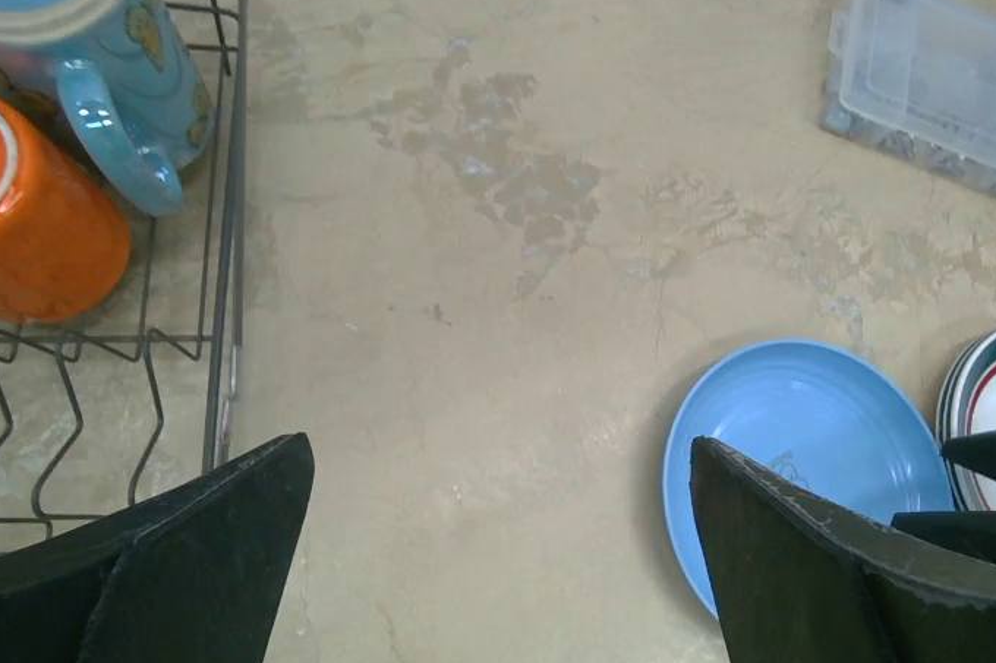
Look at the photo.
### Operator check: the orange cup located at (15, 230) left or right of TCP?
Left for the orange cup located at (15, 230).

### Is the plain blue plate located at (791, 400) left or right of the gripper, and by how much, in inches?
Approximately 7.2 inches right.

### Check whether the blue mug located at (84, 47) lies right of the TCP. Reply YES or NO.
NO

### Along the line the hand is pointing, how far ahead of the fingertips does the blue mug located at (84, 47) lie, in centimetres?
18.9 centimetres forward.

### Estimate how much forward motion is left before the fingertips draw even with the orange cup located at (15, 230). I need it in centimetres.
About 13.6 centimetres.

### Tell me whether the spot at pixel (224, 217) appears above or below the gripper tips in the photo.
The spot at pixel (224, 217) appears above the gripper tips in the photo.

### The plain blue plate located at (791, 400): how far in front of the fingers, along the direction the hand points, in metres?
The plain blue plate located at (791, 400) is 0.175 metres ahead.

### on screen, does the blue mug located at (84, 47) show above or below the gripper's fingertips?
The blue mug located at (84, 47) appears above the gripper's fingertips in the image.

